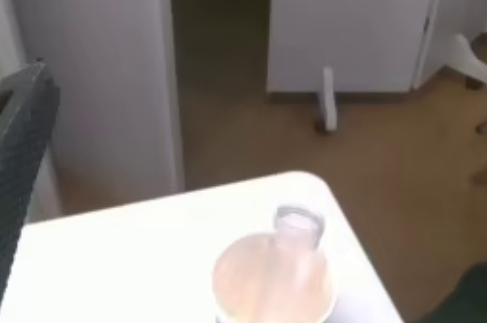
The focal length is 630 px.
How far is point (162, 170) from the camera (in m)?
1.314
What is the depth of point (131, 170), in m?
1.348
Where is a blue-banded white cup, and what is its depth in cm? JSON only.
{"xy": [274, 289], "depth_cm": 37.0}
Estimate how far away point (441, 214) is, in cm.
142.5
